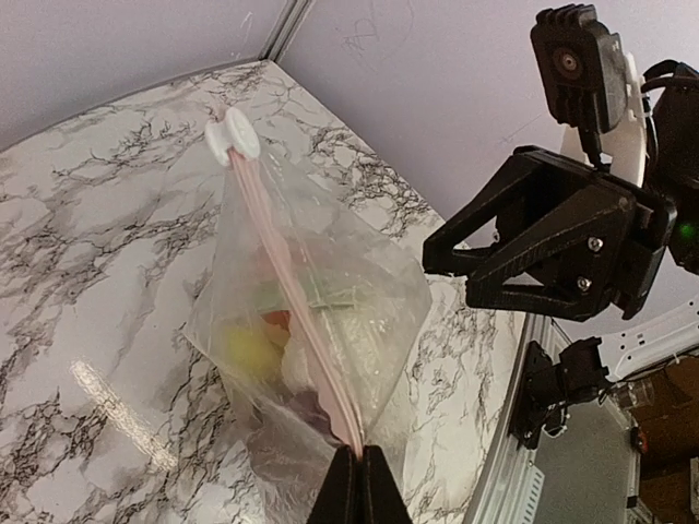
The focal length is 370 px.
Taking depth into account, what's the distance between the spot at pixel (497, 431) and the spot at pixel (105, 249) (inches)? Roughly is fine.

21 inches.

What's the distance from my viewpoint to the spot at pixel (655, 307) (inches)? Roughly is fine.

21 inches.

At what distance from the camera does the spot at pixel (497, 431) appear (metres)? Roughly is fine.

0.47 metres.

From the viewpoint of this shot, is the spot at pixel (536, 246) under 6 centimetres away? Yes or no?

No.

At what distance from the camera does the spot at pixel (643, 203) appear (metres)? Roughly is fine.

0.13 metres.

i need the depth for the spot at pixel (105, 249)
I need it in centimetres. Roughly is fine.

31 centimetres.

